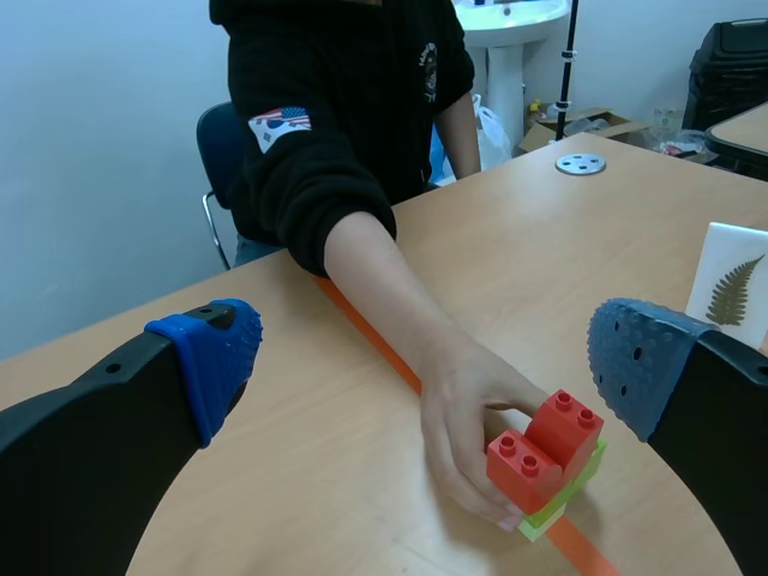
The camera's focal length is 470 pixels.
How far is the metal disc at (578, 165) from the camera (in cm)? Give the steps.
Real size ≈ 7.4 cm
Edges: (556, 165), (605, 165)
Size in pixels = 605 - 556 = 49 px
Depth = focal length × real size / size in pixels = 470 × 7.4 / 49 = 71.0 cm
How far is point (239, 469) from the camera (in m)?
0.38
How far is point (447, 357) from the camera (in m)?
0.36
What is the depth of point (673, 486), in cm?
32.8
